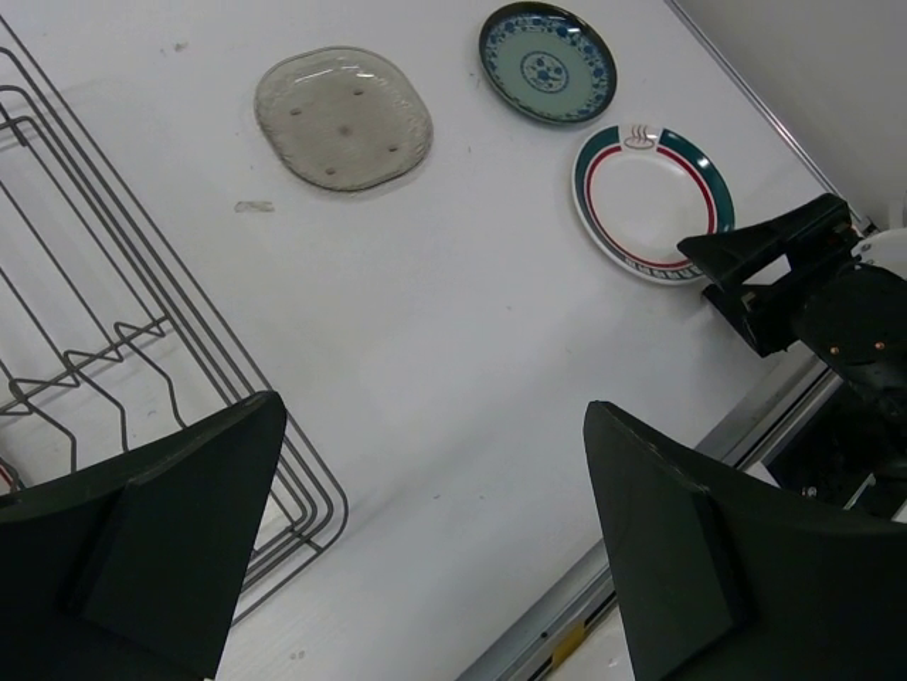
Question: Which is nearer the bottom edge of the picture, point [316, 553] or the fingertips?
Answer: point [316, 553]

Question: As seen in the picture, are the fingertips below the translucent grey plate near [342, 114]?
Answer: yes

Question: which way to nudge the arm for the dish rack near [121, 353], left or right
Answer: left

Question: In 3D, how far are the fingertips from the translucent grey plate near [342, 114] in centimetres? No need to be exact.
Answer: 43 cm

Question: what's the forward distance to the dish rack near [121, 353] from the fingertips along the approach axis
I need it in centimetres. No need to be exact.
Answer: 16 cm

